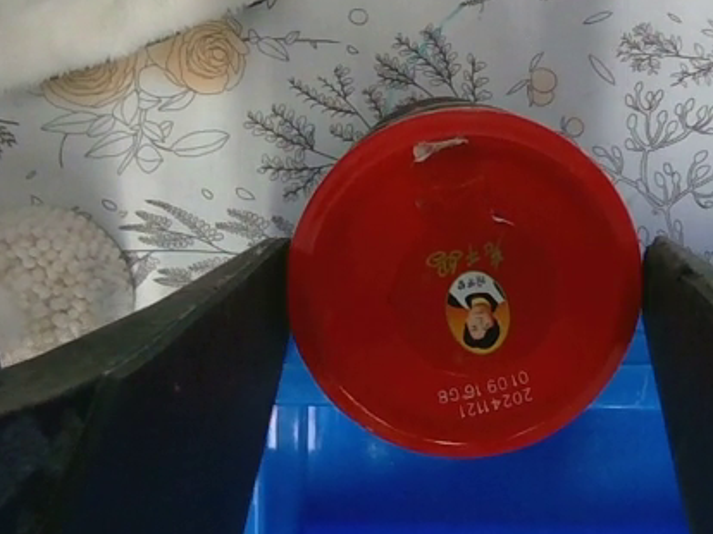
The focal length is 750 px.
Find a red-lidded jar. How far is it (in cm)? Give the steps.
Position in the image: (464, 252)
Endpoints: (358, 420), (571, 143)
Span in the image = √((571 - 358)² + (420 - 143)²) = 349 px
True span ≈ 6.4 cm
Depth = focal length × true span / span in the image = 750 × 6.4 / 349 = 13.8 cm
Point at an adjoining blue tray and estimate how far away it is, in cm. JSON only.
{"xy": [570, 498], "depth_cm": 28.3}
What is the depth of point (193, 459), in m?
0.10
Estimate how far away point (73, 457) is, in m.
0.07
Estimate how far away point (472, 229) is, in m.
0.14
